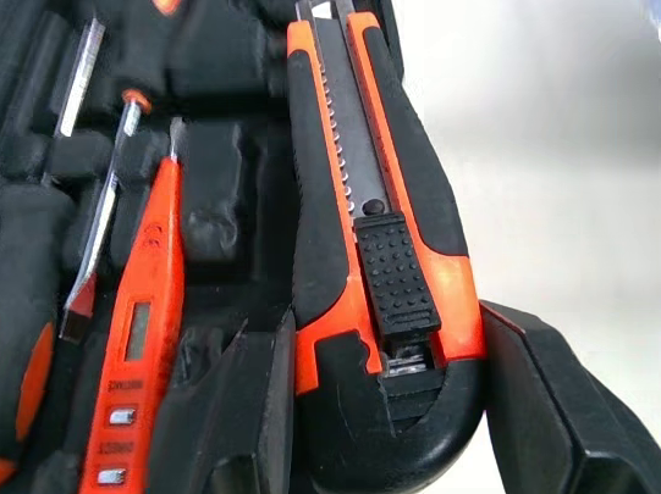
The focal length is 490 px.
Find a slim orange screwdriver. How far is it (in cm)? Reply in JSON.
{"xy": [148, 304], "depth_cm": 13.1}
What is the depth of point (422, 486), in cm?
8.3
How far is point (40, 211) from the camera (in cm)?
14.5
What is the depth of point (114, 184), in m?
0.154
